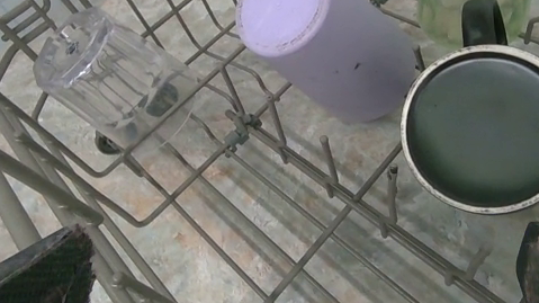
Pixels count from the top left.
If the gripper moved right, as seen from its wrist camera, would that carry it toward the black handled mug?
yes
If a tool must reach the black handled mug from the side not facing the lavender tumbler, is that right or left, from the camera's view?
right
